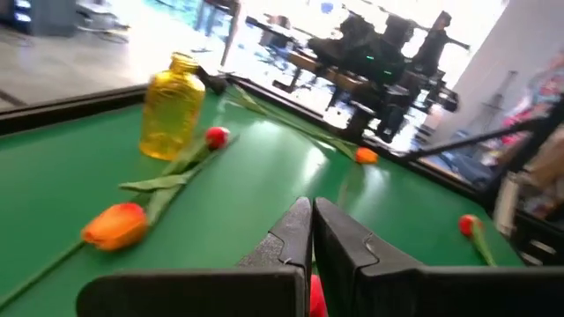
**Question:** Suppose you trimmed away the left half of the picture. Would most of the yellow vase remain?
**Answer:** no

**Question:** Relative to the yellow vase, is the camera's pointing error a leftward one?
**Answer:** no

